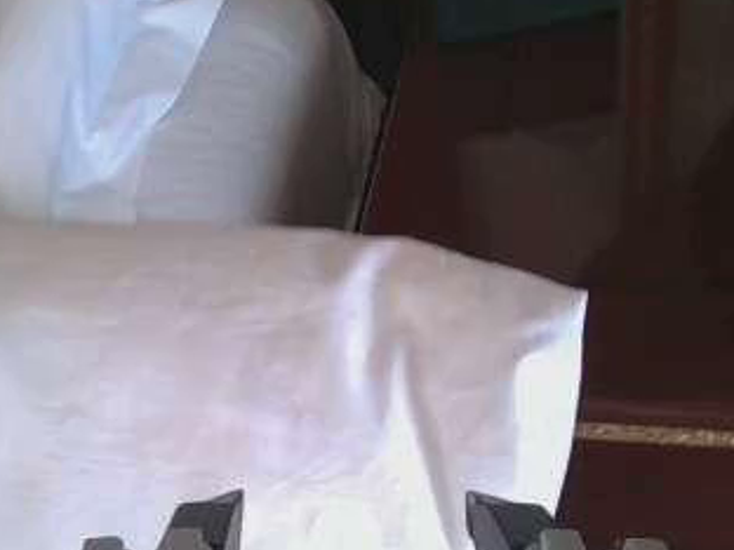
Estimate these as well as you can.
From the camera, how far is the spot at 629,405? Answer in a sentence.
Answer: The z-distance from the camera to the spot at 629,405 is 18.0 in.
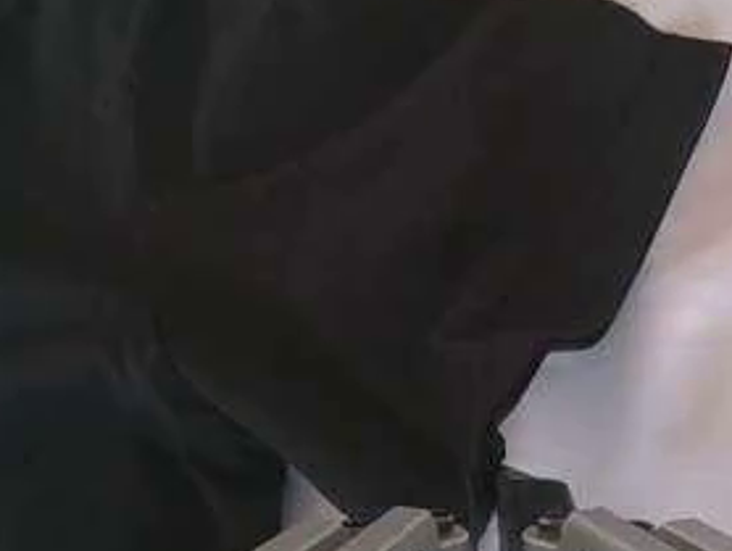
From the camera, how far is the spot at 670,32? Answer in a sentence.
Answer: The z-distance from the camera to the spot at 670,32 is 11.5 in.
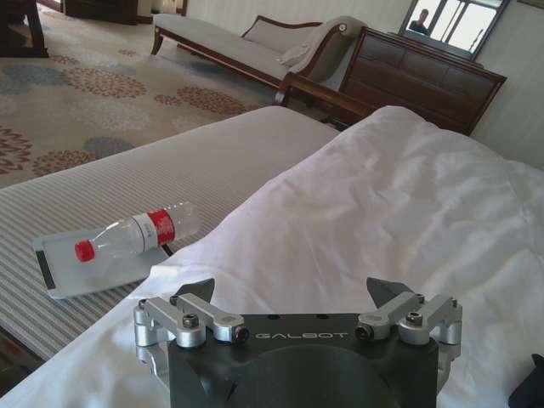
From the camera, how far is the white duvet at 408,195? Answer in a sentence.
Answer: The z-distance from the camera to the white duvet at 408,195 is 26.4 in.
